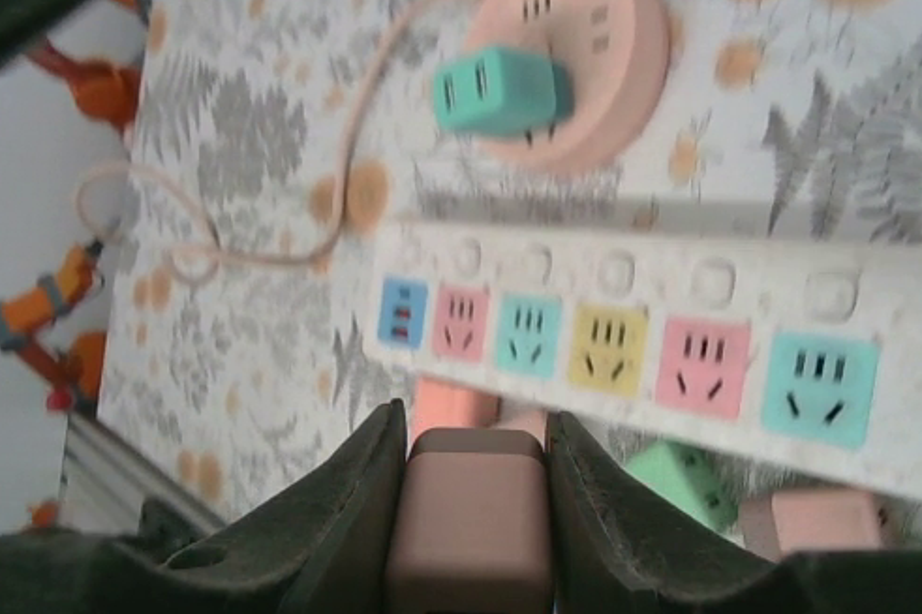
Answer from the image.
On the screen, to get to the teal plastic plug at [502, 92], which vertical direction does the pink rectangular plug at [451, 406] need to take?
up
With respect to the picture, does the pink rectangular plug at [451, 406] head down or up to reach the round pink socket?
up
